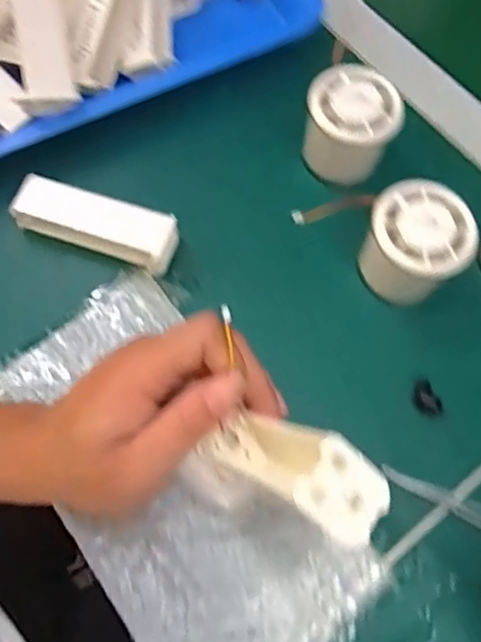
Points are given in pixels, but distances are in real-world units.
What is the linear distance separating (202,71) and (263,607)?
341 mm

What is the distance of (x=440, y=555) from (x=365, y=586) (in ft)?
0.148

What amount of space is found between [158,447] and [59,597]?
0.254 meters

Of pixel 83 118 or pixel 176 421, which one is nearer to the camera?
pixel 176 421

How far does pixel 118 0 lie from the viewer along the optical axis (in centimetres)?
41.3

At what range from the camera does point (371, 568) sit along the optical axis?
0.355 meters

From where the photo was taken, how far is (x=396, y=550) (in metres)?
0.358

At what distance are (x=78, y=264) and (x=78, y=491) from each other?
0.162 m

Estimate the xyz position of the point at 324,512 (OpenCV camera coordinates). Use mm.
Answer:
(28, 63, 220)

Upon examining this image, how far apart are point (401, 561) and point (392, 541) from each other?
1.1cm

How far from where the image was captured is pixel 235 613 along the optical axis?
0.346 meters

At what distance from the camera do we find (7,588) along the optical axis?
18.76 inches

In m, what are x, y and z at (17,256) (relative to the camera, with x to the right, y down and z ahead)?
(-0.157, -0.047, 0.430)

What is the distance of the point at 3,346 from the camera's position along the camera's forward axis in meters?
0.390

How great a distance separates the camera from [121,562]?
346 mm

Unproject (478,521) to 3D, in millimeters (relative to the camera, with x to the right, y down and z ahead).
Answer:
(130, 107, 363)

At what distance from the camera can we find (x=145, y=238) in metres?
0.384

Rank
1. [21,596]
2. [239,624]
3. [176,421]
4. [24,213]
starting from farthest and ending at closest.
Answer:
[21,596] > [24,213] > [239,624] > [176,421]

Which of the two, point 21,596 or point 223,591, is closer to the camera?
point 223,591

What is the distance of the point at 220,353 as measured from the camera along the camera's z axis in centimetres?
29.0

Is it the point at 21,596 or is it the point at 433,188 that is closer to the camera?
the point at 433,188

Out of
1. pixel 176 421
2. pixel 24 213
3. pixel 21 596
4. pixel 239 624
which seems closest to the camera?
pixel 176 421

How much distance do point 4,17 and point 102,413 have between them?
0.963 feet
